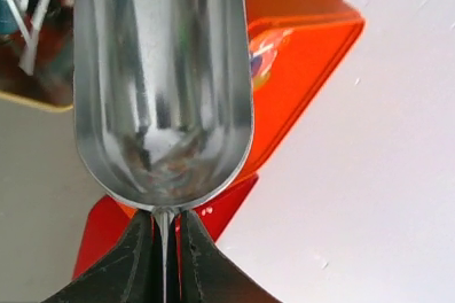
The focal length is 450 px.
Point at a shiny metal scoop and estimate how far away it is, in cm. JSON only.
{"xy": [165, 116], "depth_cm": 13.6}
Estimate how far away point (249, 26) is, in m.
0.237
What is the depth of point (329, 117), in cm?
50.1
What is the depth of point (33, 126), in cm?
26.2
